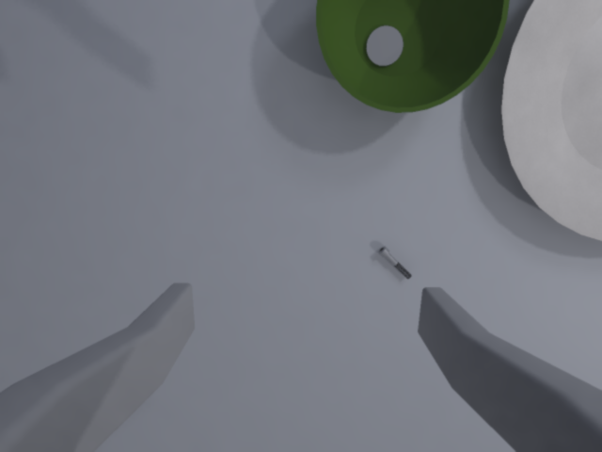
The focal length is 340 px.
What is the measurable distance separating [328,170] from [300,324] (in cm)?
13.4

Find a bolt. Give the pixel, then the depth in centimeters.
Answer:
(394, 262), 26.3 centimeters

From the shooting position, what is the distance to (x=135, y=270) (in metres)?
0.287

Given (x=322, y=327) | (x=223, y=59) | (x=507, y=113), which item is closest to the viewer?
(x=507, y=113)

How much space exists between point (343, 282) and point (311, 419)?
14.4cm

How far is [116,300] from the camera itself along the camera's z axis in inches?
11.69

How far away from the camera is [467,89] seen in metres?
0.232

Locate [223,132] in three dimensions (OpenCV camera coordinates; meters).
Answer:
(-0.058, -0.070, 0.251)

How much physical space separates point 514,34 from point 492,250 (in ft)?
0.497

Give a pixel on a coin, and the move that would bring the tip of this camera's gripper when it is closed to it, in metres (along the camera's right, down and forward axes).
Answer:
(384, 45), offset (0.053, -0.151, 0.096)

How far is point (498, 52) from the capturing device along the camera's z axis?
225mm

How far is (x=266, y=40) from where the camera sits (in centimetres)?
23.2

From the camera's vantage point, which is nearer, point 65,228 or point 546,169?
point 546,169

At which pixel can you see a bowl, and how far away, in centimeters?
[426,56], 22.4 centimeters

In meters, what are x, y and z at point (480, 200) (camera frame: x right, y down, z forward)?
(0.134, -0.019, 0.252)

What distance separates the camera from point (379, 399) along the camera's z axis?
30.7cm

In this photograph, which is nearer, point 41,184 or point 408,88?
point 408,88

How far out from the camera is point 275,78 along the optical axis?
23.8 cm

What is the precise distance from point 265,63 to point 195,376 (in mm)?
276

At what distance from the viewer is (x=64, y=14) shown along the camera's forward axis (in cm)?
23.6
